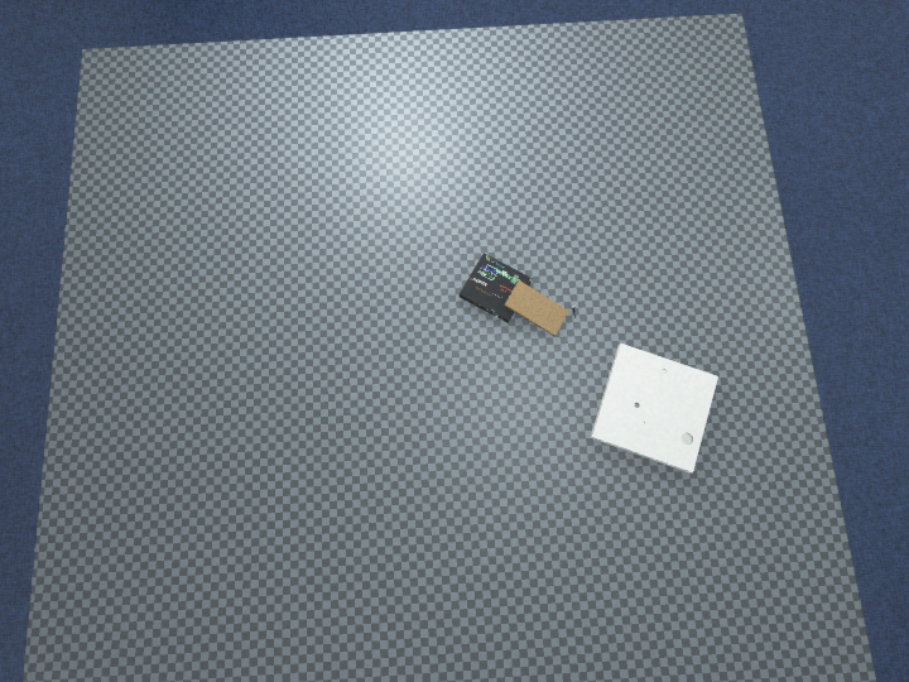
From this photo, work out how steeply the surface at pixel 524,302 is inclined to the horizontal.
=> about 12°
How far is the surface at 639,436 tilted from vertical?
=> about 90°
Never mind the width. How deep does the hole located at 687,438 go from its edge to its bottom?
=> about 0.8 centimetres
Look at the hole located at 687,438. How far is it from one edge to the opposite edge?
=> about 1.8 centimetres
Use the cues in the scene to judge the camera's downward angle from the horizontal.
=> about 76°
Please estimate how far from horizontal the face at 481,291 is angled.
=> about 0°
